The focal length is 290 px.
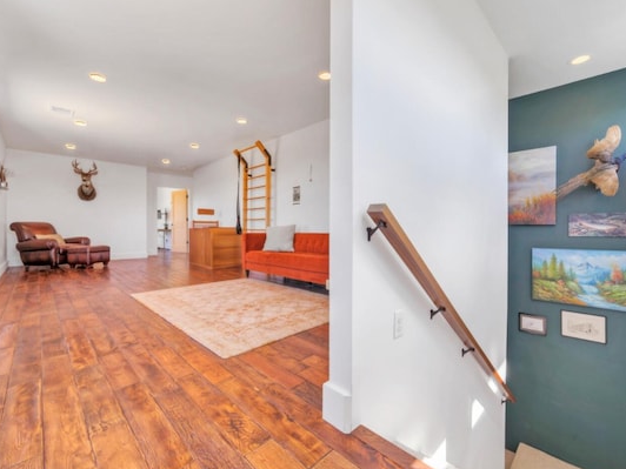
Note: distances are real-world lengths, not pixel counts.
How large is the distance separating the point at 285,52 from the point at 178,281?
139 inches

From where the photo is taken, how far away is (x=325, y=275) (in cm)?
352

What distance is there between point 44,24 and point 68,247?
14.6 ft

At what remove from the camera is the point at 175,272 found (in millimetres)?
5501

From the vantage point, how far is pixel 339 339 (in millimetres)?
1203

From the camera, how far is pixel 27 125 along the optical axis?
495cm

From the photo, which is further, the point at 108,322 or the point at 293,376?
the point at 108,322

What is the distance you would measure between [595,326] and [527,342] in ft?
2.12

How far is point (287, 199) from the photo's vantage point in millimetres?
5457

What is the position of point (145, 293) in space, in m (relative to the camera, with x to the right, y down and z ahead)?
(-2.05, 0.73, 3.69)

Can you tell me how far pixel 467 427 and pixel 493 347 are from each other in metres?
0.78

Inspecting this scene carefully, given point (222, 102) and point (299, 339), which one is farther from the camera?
point (222, 102)

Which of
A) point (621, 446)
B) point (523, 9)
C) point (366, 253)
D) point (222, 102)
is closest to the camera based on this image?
point (366, 253)

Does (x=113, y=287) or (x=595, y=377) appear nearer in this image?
(x=595, y=377)

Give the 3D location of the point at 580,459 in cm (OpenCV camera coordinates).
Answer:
(276, 232, 271)

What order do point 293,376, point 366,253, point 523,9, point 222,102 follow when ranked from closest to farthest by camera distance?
point 366,253, point 293,376, point 523,9, point 222,102

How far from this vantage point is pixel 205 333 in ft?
7.50

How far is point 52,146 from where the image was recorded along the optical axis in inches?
245

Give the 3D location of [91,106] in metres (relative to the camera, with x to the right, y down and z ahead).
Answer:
(-2.99, -1.74, 4.16)

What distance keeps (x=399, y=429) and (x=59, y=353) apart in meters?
2.15

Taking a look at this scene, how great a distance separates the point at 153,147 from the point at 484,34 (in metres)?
6.11

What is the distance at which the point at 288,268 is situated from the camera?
409cm

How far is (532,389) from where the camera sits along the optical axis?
9.86 feet
